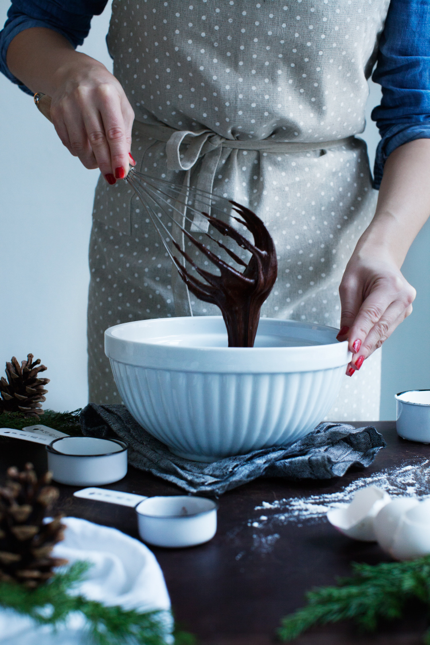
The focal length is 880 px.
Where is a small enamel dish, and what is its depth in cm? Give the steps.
Location: (164, 516)
Endpoints: (75, 493), (216, 530)
Apparent size = √((216 - 75)² + (530 - 493)²) = 146 px
Physical size ≈ 13.6 cm
Depth = focal length · physical size / apparent size = 880 · 13.6 / 146 = 82.0 cm
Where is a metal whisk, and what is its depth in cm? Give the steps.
Location: (229, 278)
Endpoints: (40, 92), (262, 303)
Apparent size = √((262 - 40)² + (303 - 92)²) = 306 px
Physical size ≈ 37.6 cm
Depth = focal length · physical size / apparent size = 880 · 37.6 / 306 = 108.1 cm
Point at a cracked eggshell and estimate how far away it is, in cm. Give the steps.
Location: (359, 514)
Endpoints: (340, 532), (384, 491)
Apparent size = √((384 - 340)² + (532 - 491)²) = 60 px
Physical size ≈ 5.8 cm
Depth = focal length · physical size / apparent size = 880 · 5.8 / 60 = 85.1 cm
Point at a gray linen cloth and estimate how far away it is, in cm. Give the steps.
Location: (240, 468)
Endpoints: (83, 432), (372, 460)
Apparent size = √((372 - 83)² + (460 - 432)²) = 290 px
Physical size ≈ 33.0 cm
Depth = focal length · physical size / apparent size = 880 · 33.0 / 290 = 100.1 cm
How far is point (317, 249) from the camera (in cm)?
136.7
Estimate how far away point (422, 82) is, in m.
1.326
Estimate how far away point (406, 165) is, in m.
1.276
